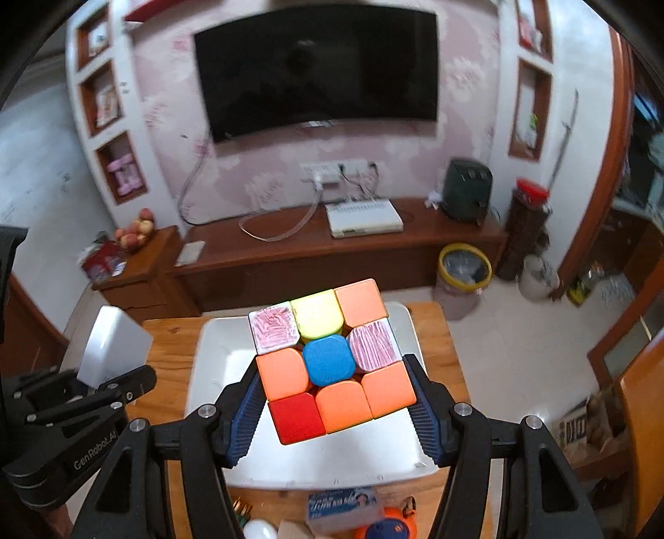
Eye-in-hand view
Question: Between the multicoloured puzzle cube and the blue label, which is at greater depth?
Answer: the blue label

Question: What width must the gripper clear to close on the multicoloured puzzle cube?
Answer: 5.2 centimeters

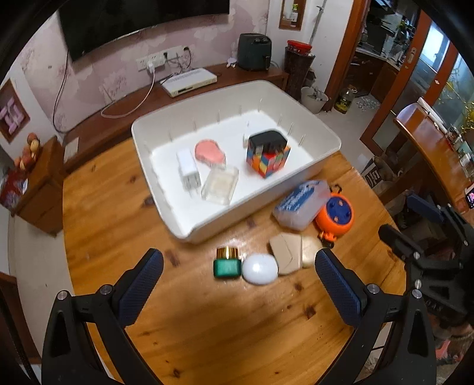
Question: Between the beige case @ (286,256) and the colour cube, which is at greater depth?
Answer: the colour cube

